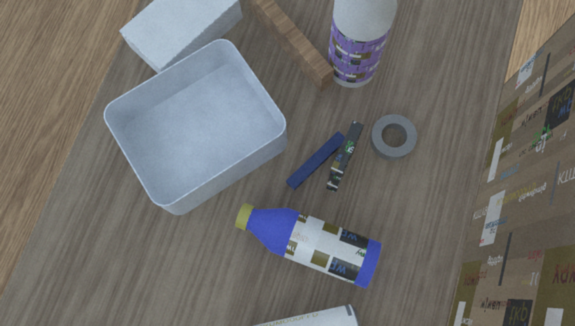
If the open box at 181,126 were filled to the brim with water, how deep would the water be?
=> 6.3cm
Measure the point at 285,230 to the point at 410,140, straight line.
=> 19.6cm
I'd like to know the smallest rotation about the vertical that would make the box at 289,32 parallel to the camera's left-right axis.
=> 53 degrees
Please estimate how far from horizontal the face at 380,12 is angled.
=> 63 degrees
